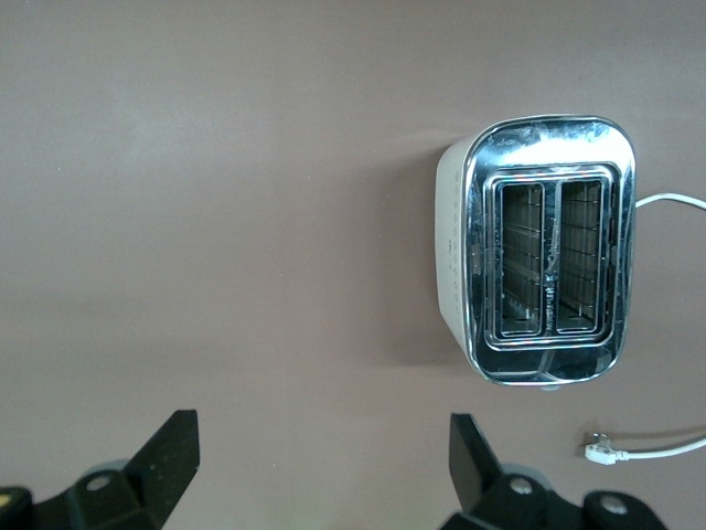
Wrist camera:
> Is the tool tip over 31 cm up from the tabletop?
Yes.
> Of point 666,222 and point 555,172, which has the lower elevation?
Point 666,222.
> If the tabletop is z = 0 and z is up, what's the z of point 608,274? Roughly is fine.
~18 cm.
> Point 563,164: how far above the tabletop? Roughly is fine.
~18 cm.
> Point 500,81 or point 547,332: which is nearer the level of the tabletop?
Point 500,81.
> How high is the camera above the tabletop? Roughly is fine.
~56 cm.
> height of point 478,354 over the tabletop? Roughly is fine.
~17 cm.
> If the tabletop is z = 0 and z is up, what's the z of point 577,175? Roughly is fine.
~18 cm.
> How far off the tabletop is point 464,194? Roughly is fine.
~17 cm.
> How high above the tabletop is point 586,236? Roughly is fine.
~15 cm.
